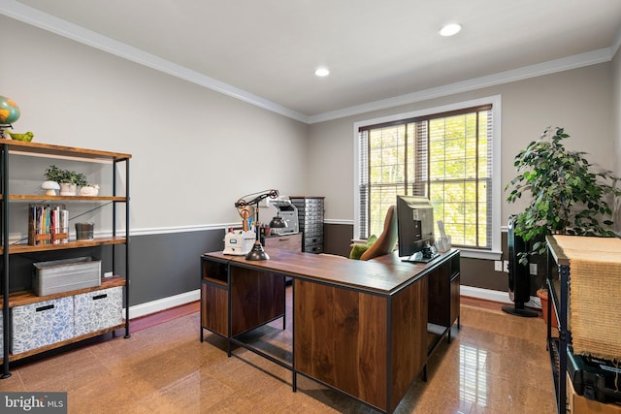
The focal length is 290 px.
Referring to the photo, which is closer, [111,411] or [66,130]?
[111,411]

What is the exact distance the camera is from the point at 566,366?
4.64 feet

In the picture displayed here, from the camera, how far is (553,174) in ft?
9.12

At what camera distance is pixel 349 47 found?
293 cm

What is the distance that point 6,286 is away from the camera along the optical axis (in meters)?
2.01

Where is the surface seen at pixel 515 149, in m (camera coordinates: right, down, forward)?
(2.40, -0.67, 3.41)

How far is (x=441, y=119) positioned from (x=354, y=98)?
125 centimetres

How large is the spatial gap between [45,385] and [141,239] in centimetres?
142

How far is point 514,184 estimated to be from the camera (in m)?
3.39

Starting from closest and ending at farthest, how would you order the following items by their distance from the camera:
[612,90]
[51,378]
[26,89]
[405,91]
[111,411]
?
[111,411] < [51,378] < [26,89] < [612,90] < [405,91]

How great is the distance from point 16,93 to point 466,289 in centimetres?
498

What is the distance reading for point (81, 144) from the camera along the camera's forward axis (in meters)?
2.69

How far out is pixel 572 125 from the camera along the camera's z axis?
3.12m

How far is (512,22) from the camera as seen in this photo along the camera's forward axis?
2.50 metres

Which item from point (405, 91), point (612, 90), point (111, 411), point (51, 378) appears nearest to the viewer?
point (111, 411)

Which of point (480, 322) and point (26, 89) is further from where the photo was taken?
point (480, 322)

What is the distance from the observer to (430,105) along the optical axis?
3992 mm

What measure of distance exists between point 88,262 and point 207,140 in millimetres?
1893

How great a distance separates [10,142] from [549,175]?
439 cm

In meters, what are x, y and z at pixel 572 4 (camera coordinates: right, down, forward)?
(2.03, -1.57, 2.26)

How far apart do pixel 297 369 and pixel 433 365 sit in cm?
108

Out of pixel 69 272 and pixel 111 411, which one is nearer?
pixel 111 411

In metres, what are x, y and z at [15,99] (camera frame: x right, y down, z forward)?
(-2.37, -0.86, 2.34)
